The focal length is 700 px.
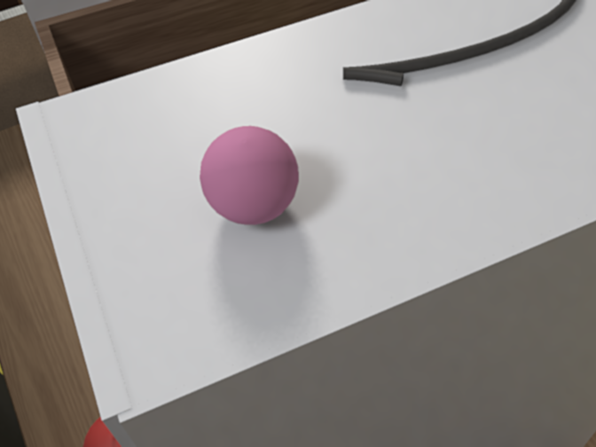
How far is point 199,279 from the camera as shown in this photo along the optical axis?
29.9cm

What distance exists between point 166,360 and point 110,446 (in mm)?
488

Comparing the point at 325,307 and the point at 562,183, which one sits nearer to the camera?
the point at 325,307

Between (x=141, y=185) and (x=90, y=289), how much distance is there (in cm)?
5.9

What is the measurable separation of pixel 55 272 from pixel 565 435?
0.656 metres

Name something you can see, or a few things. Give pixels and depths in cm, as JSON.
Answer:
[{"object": "ball", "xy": [249, 175], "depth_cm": 28.3}]

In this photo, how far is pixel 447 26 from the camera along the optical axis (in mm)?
392

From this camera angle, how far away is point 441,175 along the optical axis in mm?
326

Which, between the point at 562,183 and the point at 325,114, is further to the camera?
the point at 325,114

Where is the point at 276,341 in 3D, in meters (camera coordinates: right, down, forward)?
(-0.009, 0.047, 0.279)

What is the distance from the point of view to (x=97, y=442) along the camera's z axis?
718mm

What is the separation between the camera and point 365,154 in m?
0.337

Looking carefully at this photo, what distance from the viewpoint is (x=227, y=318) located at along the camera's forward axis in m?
0.287

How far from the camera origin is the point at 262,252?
12.03 inches

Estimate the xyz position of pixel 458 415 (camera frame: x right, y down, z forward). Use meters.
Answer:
(0.101, 0.121, 0.439)

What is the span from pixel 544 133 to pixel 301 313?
15.3 cm

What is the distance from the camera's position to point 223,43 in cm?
55.1

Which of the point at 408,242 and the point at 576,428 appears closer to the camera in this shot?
the point at 408,242
